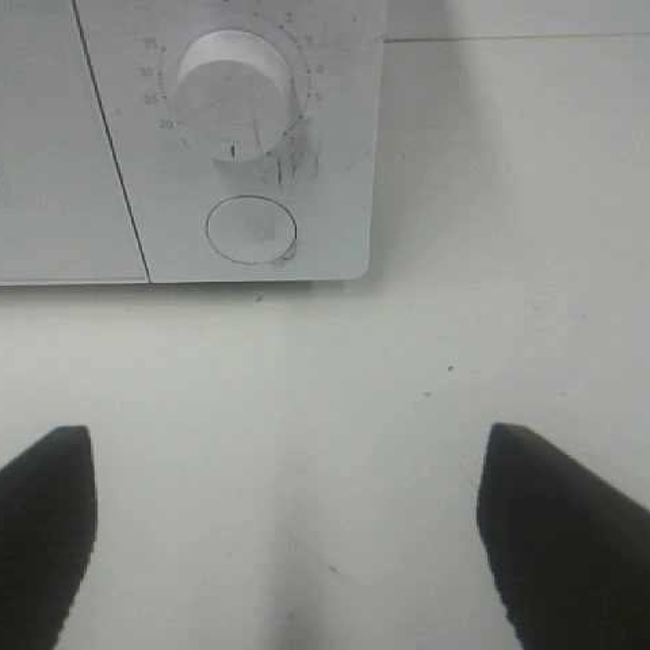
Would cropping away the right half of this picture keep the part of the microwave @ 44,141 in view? yes
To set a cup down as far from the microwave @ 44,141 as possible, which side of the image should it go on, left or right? right
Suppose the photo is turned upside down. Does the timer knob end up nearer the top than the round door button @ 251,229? no
